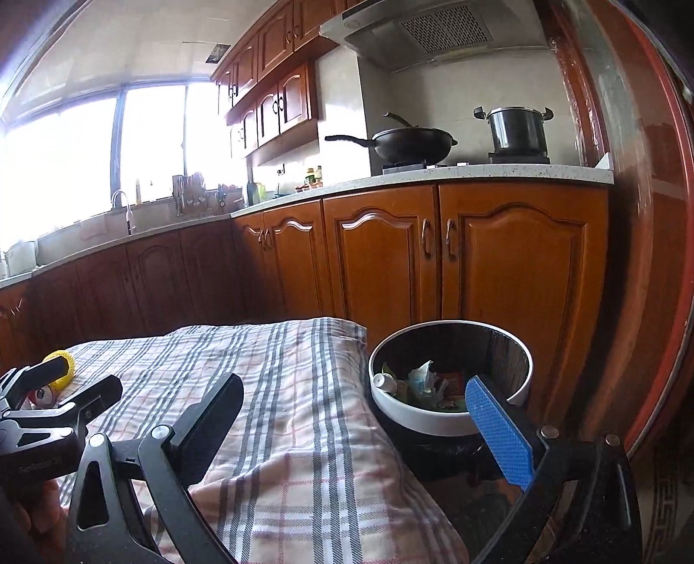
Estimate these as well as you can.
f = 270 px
The spot at (184,110) and the spot at (267,422): distance? Give it in millimeters. Answer in a sentence.
Answer: The segment joining the spot at (184,110) and the spot at (267,422) has a length of 2670mm.
Tell me the distance from the viewpoint to the spot at (326,196). Give it in millimeters. Answer in a sentence.
Answer: The z-distance from the camera to the spot at (326,196) is 923mm.
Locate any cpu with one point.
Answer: I don't see any cpu in this image.
Any small bottle in view? (Y/N)
Answer: Y
